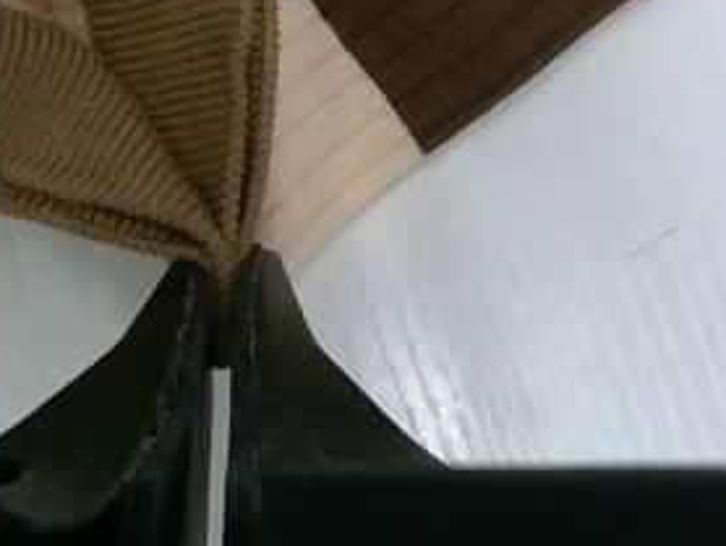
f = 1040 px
Prompt: Need depth of pixel (374,241) from the camera. I need it in inches. Round it.
Response: 7 inches.

Prompt: Between pixel (288,118) and pixel (40,346), what's the distance, in inches? Round it.
Response: 2 inches.

Prompt: Given 10 inches, is pixel (672,448) nearer the camera than that? Reply YES or NO.
Response: YES.

Prompt: From where this photo was taken, how far away is pixel (549,220), in inches? Round it.
Response: 7 inches.

Prompt: Depth-wise, pixel (173,377) or pixel (575,1): which comes first?
Response: Pixel (173,377).

Prompt: Say the depth of pixel (288,118). I need it in inches. Round it.
Response: 7 inches.

Prompt: How far do you reckon pixel (374,241) is from pixel (173,377), in inches? Round it.
Response: 4 inches.

Prompt: Roughly how far is pixel (672,448) from pixel (575,1) in the actual scene, in inches? Round it.
Response: 3 inches.

